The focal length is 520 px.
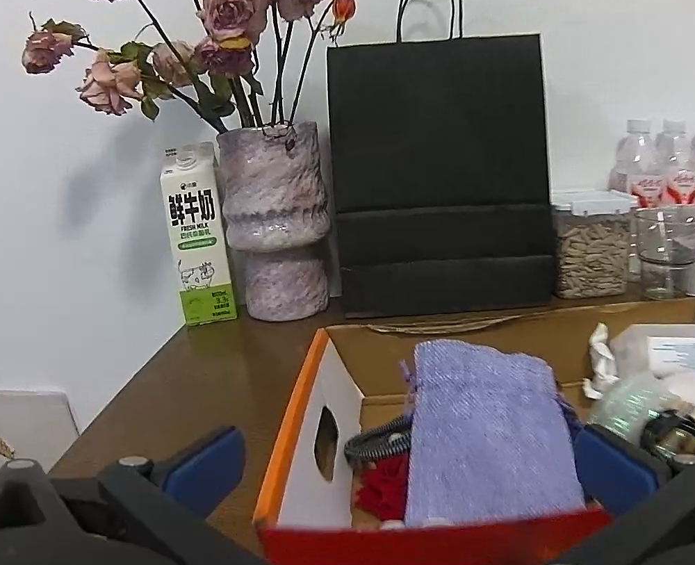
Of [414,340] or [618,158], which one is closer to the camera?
[414,340]

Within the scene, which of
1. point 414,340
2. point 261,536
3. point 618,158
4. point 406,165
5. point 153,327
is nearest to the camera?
point 261,536

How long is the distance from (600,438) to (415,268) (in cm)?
49.9

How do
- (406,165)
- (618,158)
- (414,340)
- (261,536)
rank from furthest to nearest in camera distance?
(618,158), (406,165), (414,340), (261,536)

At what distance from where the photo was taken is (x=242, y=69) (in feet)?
1.691

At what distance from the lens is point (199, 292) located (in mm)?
670

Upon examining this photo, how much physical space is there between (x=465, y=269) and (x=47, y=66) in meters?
0.579

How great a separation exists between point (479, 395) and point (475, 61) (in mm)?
423

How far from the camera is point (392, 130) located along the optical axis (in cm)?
58.2

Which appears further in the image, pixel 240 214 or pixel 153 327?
pixel 153 327

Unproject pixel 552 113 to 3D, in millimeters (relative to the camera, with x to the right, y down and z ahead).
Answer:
(276, -236, 648)

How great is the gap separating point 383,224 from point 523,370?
344 mm

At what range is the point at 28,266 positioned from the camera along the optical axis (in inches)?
31.98

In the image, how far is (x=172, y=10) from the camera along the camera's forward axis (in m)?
0.665

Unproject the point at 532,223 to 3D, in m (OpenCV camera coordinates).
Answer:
(0.216, -0.071, 0.579)

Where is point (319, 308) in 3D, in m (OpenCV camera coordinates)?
(-0.036, 0.034, 0.669)

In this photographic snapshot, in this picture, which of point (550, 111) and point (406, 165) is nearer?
point (406, 165)

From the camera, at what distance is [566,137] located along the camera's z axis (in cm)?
65.5

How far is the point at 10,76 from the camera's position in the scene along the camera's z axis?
2.362 feet

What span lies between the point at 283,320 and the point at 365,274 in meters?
0.124

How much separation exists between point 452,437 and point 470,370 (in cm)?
4.1

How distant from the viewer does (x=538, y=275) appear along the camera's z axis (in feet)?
1.946

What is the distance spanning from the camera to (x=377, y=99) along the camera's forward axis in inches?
22.68
